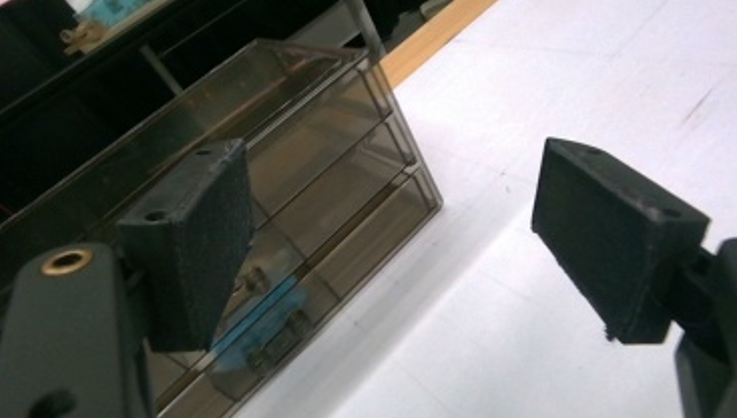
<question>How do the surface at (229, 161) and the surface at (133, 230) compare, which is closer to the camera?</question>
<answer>the surface at (133, 230)</answer>
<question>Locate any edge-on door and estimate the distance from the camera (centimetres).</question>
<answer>not visible</answer>
